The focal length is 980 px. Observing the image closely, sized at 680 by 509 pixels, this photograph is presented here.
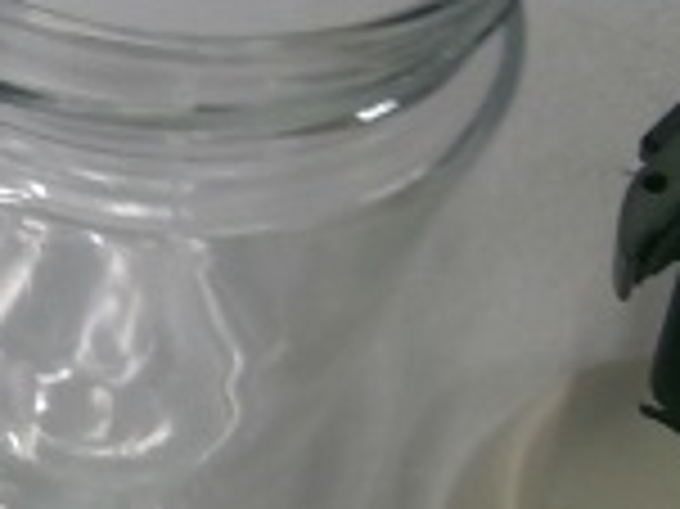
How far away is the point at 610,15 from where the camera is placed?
0.943 ft

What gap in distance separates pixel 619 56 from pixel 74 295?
164 millimetres

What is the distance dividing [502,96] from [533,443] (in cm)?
11.0

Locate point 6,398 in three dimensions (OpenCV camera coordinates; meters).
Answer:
(-0.059, 0.026, 0.167)

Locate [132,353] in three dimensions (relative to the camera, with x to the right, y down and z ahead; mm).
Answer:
(-39, 19, 180)

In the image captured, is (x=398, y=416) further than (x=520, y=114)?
No

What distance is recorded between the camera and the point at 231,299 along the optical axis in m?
0.192

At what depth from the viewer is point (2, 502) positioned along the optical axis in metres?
0.156

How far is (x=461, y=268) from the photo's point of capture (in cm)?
21.7

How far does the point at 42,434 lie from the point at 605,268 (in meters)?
0.127

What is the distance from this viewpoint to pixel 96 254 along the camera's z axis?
7.39 inches

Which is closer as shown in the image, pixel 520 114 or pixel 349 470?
pixel 349 470

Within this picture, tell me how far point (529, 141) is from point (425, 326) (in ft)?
0.213

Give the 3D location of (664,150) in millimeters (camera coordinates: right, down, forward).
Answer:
(46, -15, 158)

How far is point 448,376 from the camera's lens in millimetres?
198

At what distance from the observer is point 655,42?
285 millimetres

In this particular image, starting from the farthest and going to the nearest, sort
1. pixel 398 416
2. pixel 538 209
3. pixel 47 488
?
1. pixel 538 209
2. pixel 398 416
3. pixel 47 488

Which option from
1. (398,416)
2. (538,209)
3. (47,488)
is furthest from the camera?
(538,209)

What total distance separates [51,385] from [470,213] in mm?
102

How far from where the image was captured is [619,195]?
0.800 ft

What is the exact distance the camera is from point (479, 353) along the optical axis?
0.204 m
